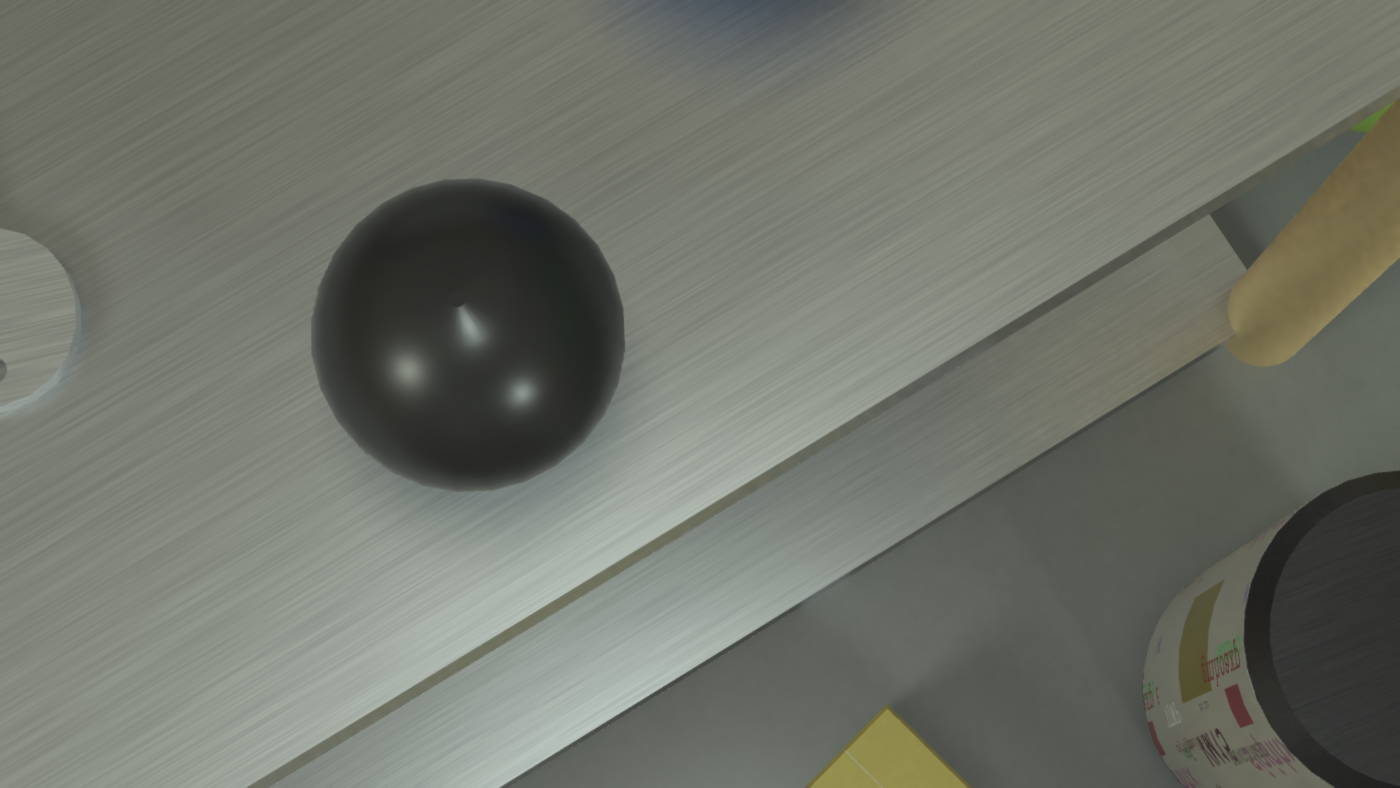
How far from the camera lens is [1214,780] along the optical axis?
0.591m

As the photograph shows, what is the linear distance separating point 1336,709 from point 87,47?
26.5cm

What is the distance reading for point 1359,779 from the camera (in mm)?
510

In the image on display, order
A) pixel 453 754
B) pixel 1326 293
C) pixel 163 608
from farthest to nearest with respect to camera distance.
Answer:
pixel 453 754
pixel 1326 293
pixel 163 608

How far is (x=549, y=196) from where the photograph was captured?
0.393 metres

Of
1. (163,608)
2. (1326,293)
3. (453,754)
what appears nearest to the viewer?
(163,608)

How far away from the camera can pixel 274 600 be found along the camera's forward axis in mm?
381

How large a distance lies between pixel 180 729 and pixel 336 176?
0.083 metres

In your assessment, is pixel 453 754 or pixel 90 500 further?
pixel 453 754

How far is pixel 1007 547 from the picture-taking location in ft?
2.099

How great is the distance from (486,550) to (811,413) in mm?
51

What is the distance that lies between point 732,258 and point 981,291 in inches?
1.44

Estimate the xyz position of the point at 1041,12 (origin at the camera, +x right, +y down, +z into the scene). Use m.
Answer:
(0.051, -0.057, 0.400)

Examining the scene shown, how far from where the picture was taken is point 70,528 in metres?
0.383

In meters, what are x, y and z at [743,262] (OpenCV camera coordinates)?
(0.006, -0.019, 0.392)

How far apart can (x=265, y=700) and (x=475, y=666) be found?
0.242m

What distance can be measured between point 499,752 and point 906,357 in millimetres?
255

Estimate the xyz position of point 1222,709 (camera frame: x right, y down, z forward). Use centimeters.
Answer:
(10.7, 6.4, 54.7)

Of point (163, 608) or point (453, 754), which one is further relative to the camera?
point (453, 754)

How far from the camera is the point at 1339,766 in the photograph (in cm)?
51.0

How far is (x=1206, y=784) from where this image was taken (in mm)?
601

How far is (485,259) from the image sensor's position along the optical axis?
0.348 metres
